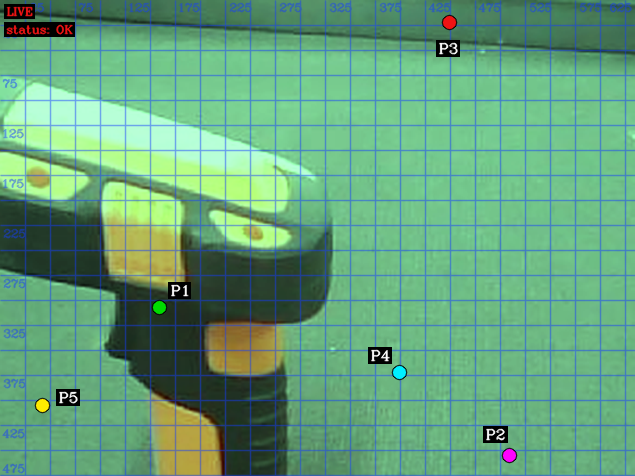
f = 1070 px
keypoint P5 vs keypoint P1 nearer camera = keypoint P1
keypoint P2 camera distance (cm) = 45.3
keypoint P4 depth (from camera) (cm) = 50.7
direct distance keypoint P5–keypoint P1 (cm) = 19.9
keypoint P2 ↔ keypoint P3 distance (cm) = 54.2
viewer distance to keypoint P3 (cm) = 91.9
